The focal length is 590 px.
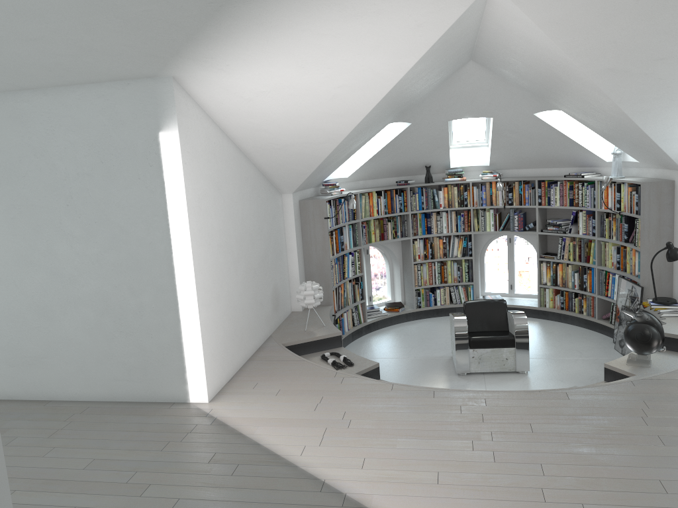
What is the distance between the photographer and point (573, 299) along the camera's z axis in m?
8.20

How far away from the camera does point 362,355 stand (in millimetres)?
7589

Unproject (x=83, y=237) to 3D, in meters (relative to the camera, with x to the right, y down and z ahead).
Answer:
(-2.08, 0.01, 4.78)

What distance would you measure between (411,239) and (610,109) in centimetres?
400

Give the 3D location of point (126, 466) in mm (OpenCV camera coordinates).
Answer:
(-1414, 1531, 3900)

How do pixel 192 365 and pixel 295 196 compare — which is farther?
pixel 295 196

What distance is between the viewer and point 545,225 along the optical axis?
329 inches

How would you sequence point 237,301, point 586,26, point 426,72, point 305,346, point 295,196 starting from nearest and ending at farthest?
point 586,26 < point 426,72 < point 237,301 < point 305,346 < point 295,196

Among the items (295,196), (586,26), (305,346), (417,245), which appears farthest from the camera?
(417,245)

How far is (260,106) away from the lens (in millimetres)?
4882

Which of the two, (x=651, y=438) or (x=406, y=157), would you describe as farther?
(x=406, y=157)

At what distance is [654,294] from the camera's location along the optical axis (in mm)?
6773

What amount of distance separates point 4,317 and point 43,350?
17.3 inches

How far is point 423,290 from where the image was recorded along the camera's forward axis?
8.90 m

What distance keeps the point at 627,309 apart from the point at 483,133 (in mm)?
14938

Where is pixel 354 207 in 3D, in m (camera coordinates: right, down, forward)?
(0.19, -0.36, 7.27)

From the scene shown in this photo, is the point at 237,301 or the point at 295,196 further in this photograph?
the point at 295,196

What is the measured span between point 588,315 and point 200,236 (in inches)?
222

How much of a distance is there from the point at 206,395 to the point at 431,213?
5.01m

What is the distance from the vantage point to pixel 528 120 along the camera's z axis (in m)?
7.45

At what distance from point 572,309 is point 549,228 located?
46.6 inches

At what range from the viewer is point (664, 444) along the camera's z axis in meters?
3.71

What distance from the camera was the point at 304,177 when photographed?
6546mm
